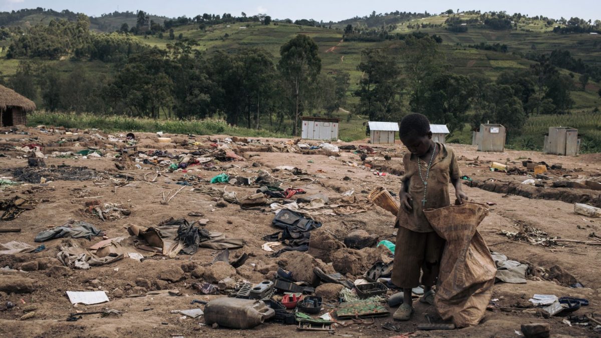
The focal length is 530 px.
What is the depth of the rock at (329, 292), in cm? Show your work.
Edges: (314, 289), (340, 292)
Physical size: about 23.5 cm
Size in the image = sqrt((340 - 314)^2 + (292 - 289)^2) = 26 px
Depth = focal length * physical size / size in the image = 530 * 23.5 / 26 = 479.0 cm
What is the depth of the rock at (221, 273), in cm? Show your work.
Edges: (204, 279), (233, 267)
Physical size: about 32.0 cm
Size in the image = sqrt((233 - 204)^2 + (279 - 267)^2) = 31 px
Depth = focal length * physical size / size in the image = 530 * 32.0 / 31 = 547.1 cm
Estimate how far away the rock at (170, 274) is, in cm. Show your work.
Edges: (158, 277), (184, 273)
Physical size: about 26.7 cm
Size in the image = sqrt((184 - 158)^2 + (277 - 273)^2) = 26 px
Depth = focal length * physical size / size in the image = 530 * 26.7 / 26 = 544.3 cm
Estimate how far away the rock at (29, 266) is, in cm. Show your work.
Edges: (20, 268), (38, 265)
Physical size: about 19.0 cm
Size in the image = sqrt((38 - 20)^2 + (268 - 265)^2) = 18 px
Depth = focal length * physical size / size in the image = 530 * 19.0 / 18 = 559.4 cm
